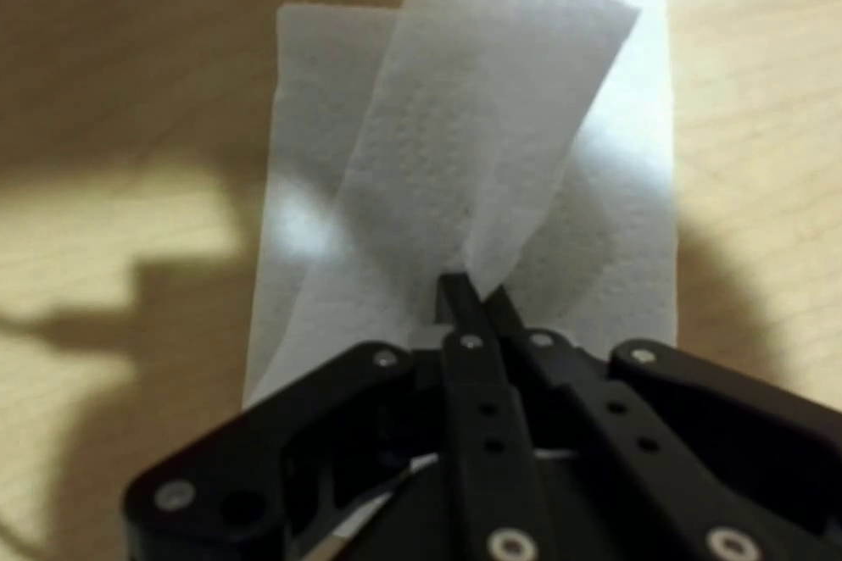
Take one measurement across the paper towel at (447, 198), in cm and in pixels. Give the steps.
True span ≈ 5.6 cm
Edges: (347, 161), (532, 231)
Span in pixels = √((532 − 347)² + (231 − 161)²) = 198 px
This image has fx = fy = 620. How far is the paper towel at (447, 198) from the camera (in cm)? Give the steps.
Distance = focal length × true span / span in pixels = 620 × 5.6 / 198 = 17.5 cm
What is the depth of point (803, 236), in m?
0.17
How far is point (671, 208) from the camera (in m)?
0.17
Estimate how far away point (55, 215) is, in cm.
17.8
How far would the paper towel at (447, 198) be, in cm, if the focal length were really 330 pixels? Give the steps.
Distance = focal length × true span / span in pixels = 330 × 5.6 / 198 = 9.3 cm
